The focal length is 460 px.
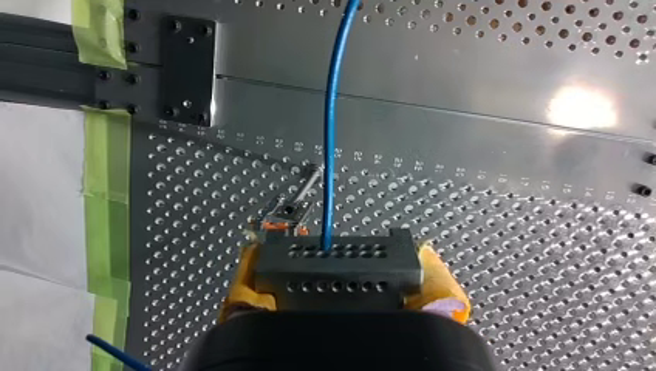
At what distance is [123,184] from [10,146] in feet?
0.43

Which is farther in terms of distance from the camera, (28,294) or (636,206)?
(28,294)

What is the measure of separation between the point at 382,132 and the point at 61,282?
408 millimetres

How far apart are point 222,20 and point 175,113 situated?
10.0 centimetres

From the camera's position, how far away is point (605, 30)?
401 millimetres

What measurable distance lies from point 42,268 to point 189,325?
0.600 feet

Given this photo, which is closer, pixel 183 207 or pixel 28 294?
pixel 183 207

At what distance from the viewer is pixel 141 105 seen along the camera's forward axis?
18.53 inches

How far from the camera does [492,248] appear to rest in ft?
1.54

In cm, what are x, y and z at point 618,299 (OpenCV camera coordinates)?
(29.0, 10.1, 47.1)

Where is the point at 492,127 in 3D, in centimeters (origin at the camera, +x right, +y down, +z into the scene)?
(15.2, -6.6, 43.5)

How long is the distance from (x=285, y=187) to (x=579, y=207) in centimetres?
28.6

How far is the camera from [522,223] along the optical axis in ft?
1.50

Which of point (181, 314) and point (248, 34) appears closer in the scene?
point (248, 34)

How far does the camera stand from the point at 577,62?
1.348ft

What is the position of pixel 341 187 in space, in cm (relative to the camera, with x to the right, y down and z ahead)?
(1.1, -1.1, 47.3)

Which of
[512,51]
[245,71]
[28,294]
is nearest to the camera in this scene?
[512,51]

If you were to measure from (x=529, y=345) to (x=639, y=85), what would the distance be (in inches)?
10.81

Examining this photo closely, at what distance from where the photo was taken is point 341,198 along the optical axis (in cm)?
47.3

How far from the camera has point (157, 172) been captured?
1.604ft

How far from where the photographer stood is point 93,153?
0.49 meters

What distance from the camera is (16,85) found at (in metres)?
0.49

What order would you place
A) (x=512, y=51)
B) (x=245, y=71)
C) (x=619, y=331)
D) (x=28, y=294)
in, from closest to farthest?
(x=512, y=51) → (x=245, y=71) → (x=619, y=331) → (x=28, y=294)
